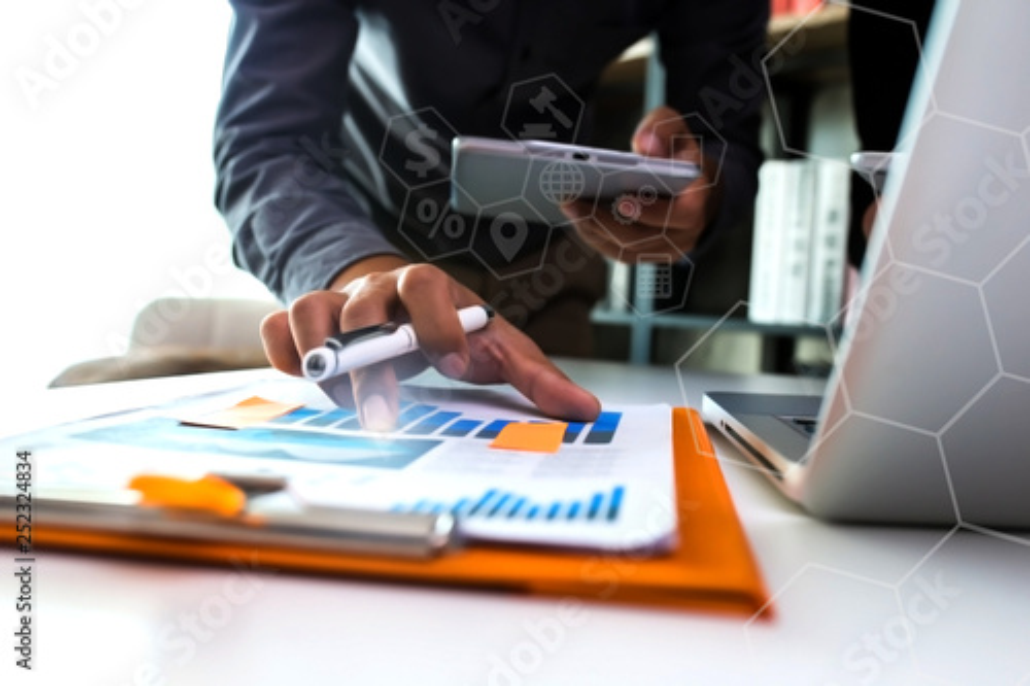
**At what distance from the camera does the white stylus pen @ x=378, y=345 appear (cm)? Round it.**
~43 cm

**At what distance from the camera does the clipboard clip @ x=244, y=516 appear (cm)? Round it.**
~29 cm

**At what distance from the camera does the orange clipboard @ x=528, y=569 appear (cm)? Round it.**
~28 cm

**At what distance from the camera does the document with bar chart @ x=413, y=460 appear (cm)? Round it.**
~36 cm

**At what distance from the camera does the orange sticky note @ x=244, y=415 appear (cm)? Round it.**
~44 cm

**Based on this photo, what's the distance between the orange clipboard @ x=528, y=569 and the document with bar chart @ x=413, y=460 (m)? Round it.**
~0.09 m

